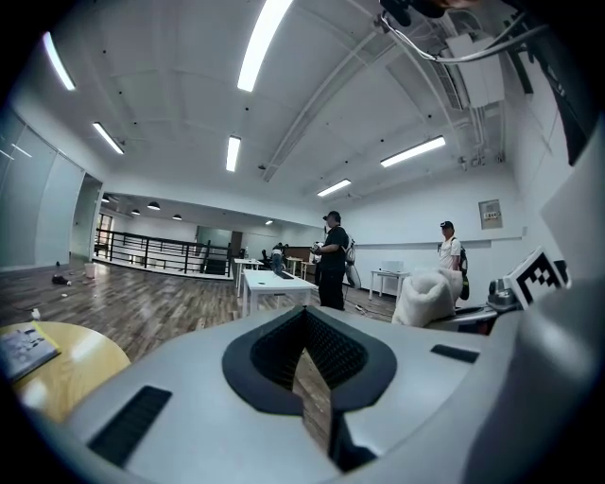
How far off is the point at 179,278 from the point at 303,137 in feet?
15.304

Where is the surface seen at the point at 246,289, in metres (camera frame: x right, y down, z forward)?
(-0.734, 0.658, 1.728)

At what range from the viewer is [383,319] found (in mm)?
2055

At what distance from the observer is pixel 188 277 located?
3314 millimetres

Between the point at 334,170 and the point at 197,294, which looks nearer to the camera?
the point at 197,294

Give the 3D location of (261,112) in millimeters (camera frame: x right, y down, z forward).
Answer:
(-790, -2444, 2135)

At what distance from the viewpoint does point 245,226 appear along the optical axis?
18.016 ft

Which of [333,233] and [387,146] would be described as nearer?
[333,233]

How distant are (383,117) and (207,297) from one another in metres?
4.709

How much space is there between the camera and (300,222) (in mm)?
5272

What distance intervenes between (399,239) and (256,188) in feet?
14.955

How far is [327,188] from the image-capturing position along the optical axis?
3.759 m

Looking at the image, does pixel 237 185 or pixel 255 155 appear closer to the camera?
pixel 255 155

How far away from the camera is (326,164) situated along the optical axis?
3.574 metres

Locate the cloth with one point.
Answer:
(426,295)

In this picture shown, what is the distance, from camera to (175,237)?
4649 millimetres

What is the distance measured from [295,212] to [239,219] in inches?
89.62

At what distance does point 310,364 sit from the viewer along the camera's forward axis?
106.2 centimetres
